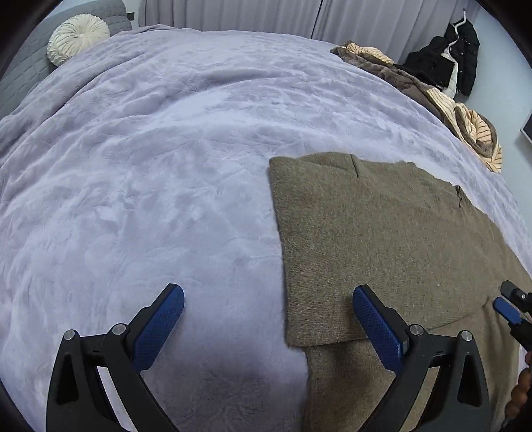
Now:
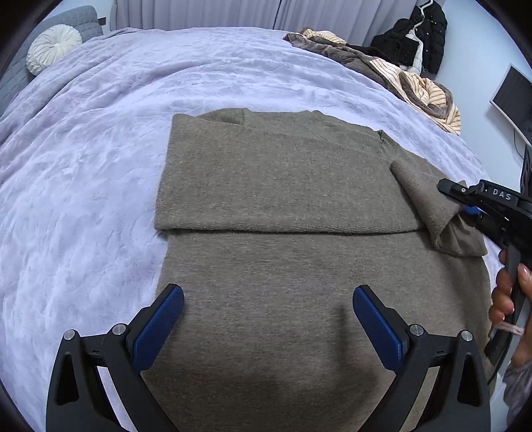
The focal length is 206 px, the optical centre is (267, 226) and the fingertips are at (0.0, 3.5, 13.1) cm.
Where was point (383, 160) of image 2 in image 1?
[465, 227]
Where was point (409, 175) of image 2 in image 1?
[480, 242]
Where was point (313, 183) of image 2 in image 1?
[430, 270]
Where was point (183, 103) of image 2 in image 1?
[274, 132]
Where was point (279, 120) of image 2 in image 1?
[385, 175]
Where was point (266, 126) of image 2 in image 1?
[378, 185]
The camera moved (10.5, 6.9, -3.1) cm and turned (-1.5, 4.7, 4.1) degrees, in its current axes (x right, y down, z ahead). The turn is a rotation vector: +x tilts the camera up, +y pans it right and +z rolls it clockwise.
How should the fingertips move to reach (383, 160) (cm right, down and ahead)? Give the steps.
In image 1: (465, 227)
Lens distortion: too large to triangulate
Depth by eye ~ 24.5 cm
Right of the camera ~ 16.3 cm
Down from the camera ~ -9.3 cm
Offset = (right, down, depth) - fingertips = (16.3, -9.3, 24.5) - (0.0, 3.5, 13.1) = (16.3, -12.8, 11.4) cm
Between the fingers? no
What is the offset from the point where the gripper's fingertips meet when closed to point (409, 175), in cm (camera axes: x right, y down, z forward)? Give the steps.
In image 1: (480, 242)
Lens distortion: too large to triangulate
Depth by eye ~ 20.8 cm
Right of the camera ~ 17.9 cm
Down from the camera ~ -6.4 cm
Offset = (right, down, depth) - fingertips = (17.9, -6.4, 20.8) - (0.0, 3.5, 13.1) = (17.9, -9.9, 7.7) cm
Between the fingers? no
